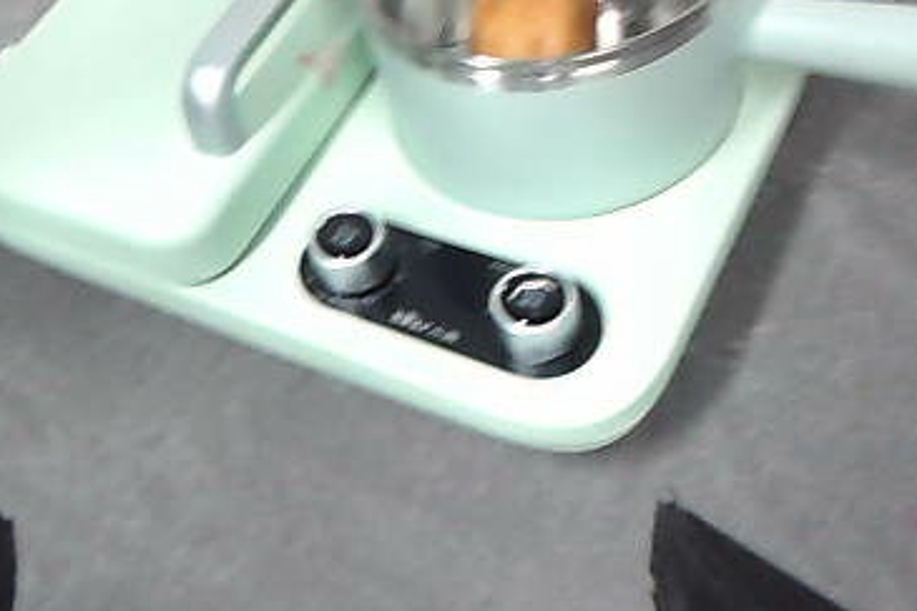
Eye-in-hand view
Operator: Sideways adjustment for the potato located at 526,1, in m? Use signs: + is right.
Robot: +0.076
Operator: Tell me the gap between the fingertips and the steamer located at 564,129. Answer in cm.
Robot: 33.2
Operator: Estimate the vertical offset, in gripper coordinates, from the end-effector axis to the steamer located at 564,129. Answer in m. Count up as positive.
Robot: -0.032
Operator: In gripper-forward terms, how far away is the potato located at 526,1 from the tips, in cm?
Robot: 34.9
